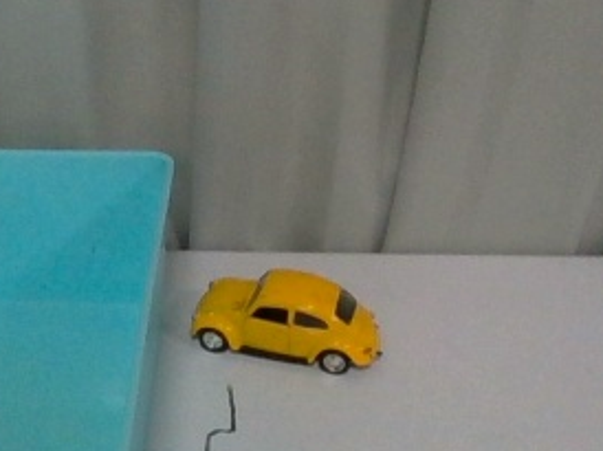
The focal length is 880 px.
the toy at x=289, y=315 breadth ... 4.9 cm
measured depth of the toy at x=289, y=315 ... 47.3 cm
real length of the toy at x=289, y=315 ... 9.9 cm
